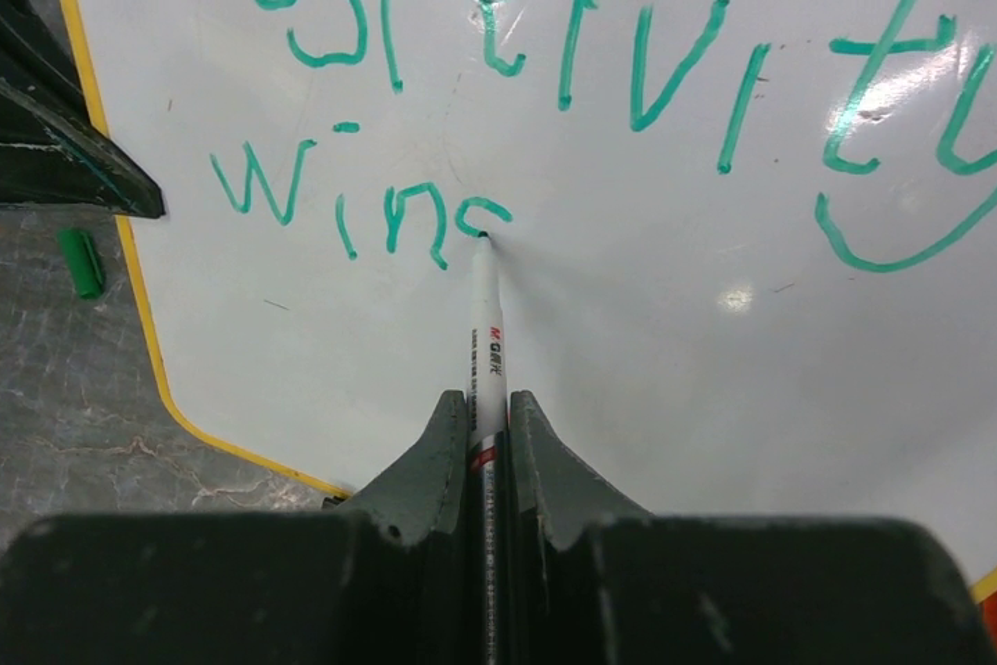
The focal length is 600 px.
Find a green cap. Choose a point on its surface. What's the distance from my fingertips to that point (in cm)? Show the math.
Where the fingertips would meet: at (495, 403), depth ≈ 14.9 cm
Green cap: at (76, 241), depth ≈ 34.0 cm
Ahead = object depth − fingertip depth = 34.0 − 14.9 = 19.1 cm
Right of the fingertips ≈ -24.1 cm
Down from the fingertips ≈ -7.0 cm
Straight-line distance = √(ahead² + right² + down²) = √(19.1² + (-24.1)² + (-7.0)²) = 31.5 cm
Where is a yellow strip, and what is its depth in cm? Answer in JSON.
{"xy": [81, 33], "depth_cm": 19.1}
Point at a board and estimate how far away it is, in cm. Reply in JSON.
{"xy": [769, 180], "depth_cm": 15.4}
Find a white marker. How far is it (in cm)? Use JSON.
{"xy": [488, 374], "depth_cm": 14.4}
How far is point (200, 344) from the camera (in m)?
0.262
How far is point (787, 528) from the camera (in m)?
0.034
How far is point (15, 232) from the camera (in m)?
0.351
